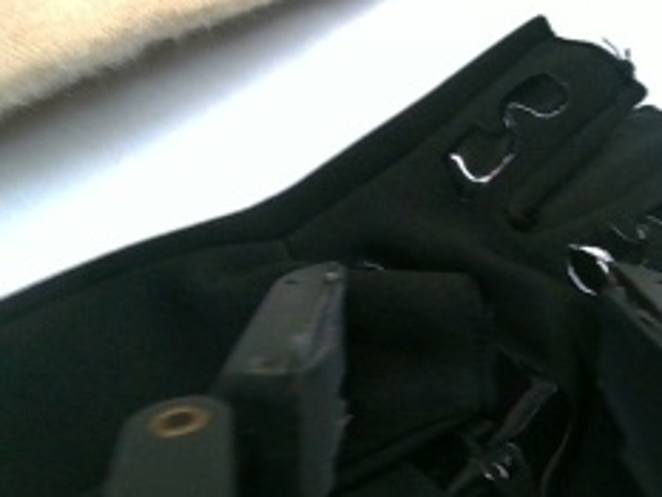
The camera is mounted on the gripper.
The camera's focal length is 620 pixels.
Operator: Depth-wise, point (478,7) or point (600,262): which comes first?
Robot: point (600,262)
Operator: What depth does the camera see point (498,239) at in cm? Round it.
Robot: 10 cm
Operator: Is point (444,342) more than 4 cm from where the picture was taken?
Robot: yes
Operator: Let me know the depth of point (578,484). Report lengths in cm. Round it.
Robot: 8 cm
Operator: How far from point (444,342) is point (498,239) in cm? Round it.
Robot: 2 cm
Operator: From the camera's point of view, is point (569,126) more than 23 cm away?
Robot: no
